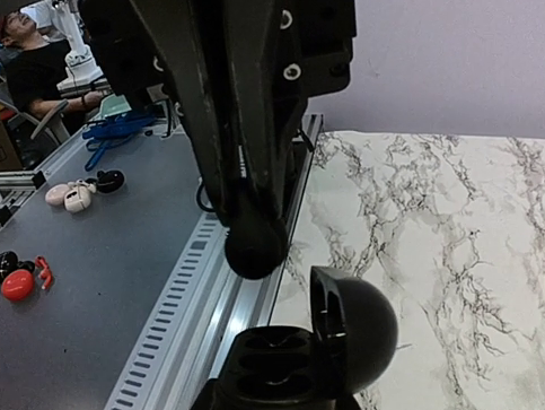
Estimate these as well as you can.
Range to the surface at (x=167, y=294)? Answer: Depth: 41.1 centimetres.
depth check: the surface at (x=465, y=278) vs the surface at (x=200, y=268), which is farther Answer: The surface at (x=200, y=268) is the farther one.
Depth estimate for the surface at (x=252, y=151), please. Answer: Around 8.7 centimetres.
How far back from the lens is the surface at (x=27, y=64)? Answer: The depth is 128.0 centimetres.
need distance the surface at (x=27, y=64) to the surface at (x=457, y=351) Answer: About 165.7 centimetres apart.
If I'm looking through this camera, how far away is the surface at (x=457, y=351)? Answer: Depth: 30.4 centimetres.
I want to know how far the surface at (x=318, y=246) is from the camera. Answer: It's about 44.0 centimetres away.
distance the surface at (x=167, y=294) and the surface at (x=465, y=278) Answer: 32.0 centimetres or so.
